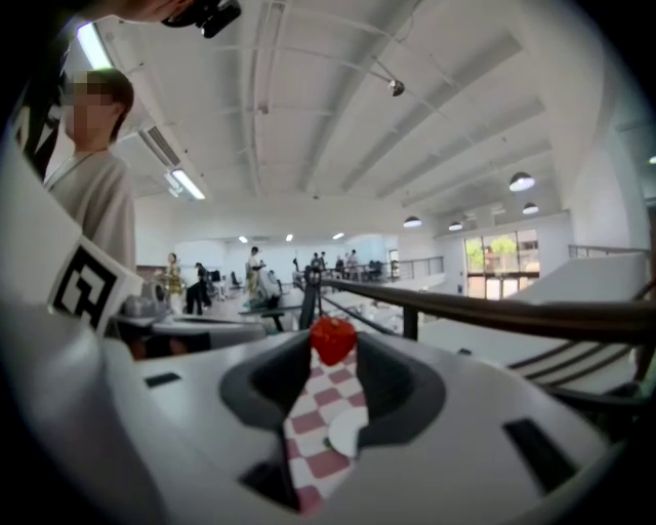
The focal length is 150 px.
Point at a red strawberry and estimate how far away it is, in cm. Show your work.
Pixel: (332, 339)
Edges: (316, 322), (347, 353)
Apparent size = √((347 - 316)² + (353 - 322)²) = 44 px
Real size ≈ 3.0 cm
Distance = focal length × real size / apparent size = 150 × 3.0 / 44 = 10.2 cm
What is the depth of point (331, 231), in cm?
485.8
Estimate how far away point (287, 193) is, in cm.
456.1
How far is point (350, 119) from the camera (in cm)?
216.6
